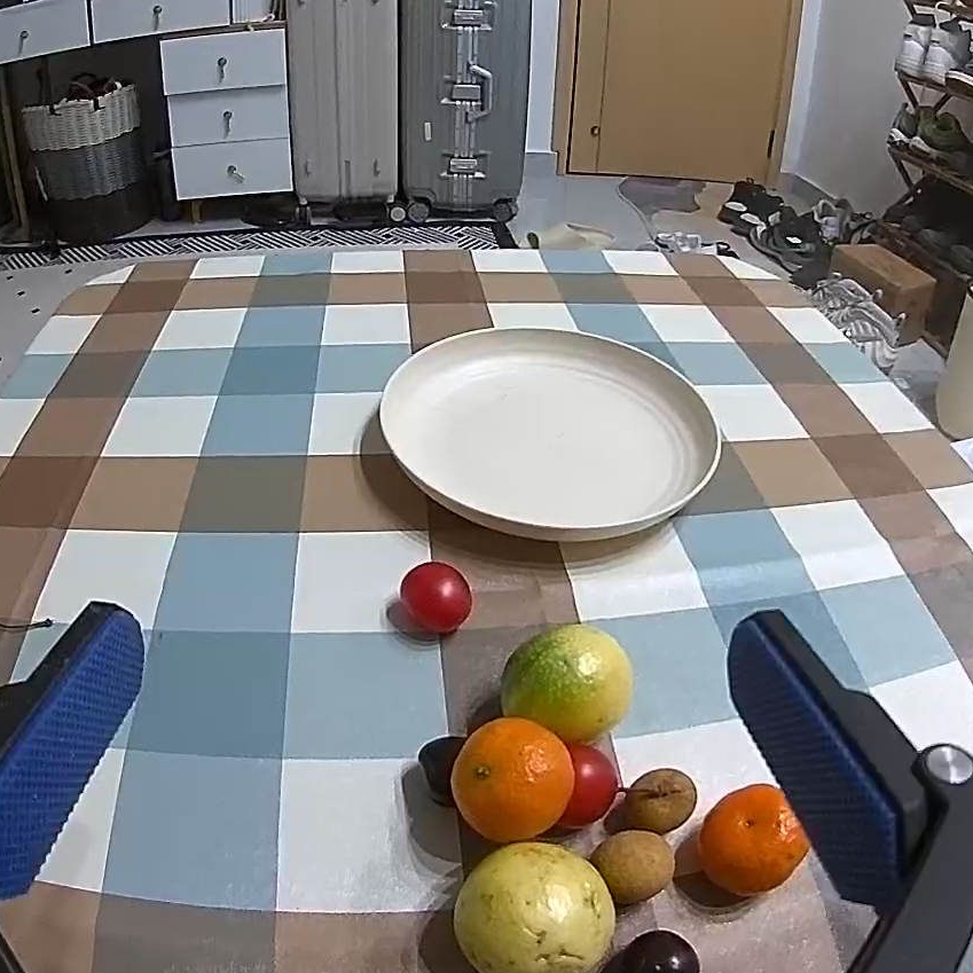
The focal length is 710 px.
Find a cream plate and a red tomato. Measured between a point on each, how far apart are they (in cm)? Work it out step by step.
Cream plate: pixel (558, 436), depth ≈ 42.0 cm
Red tomato: pixel (438, 596), depth ≈ 29.1 cm
Offset across the image ≈ 9.6 cm
Depth offset = 42.0 - 29.1 = 12.9 cm
Total distance = √(offset across the image² + depth offset²) = √(9.6² + 12.9²) = 16.1 cm
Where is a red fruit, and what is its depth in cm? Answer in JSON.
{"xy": [597, 782], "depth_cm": 21.4}
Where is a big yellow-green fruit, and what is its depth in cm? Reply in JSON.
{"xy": [571, 673], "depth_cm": 23.4}
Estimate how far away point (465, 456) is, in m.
0.402
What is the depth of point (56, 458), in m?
0.391
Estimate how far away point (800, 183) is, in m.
2.360
